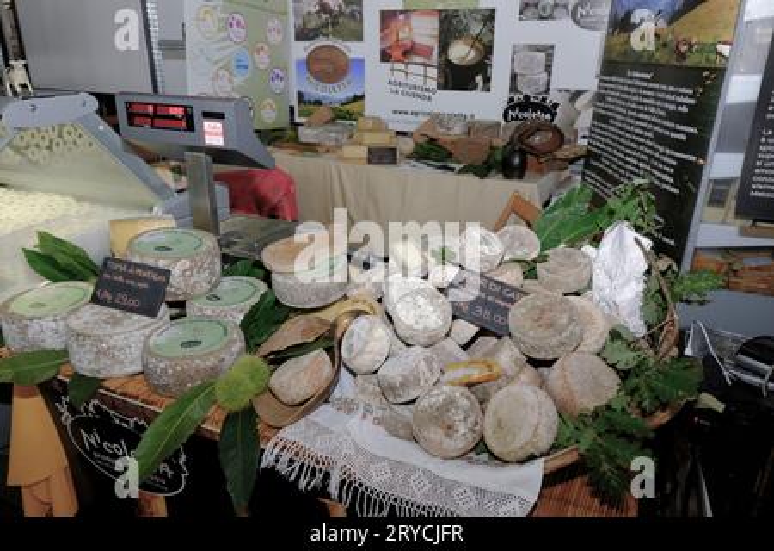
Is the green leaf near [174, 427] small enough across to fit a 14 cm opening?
Yes
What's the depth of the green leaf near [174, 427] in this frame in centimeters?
121 cm
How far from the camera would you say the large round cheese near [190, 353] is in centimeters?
127 cm
